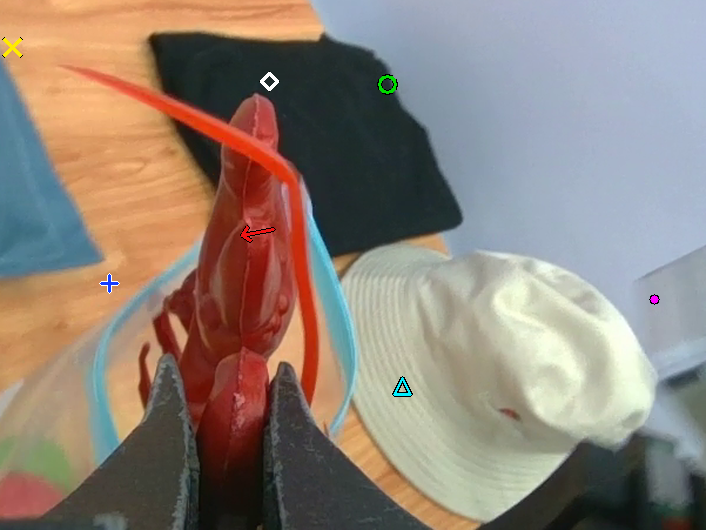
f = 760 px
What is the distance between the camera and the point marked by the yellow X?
52.8 cm
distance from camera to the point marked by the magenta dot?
17.2 cm
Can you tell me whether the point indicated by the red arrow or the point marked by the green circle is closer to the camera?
The point indicated by the red arrow
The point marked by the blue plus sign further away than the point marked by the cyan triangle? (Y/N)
N
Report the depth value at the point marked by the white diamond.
67.7 cm
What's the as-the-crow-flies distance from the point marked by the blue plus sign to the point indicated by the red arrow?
40.1 cm
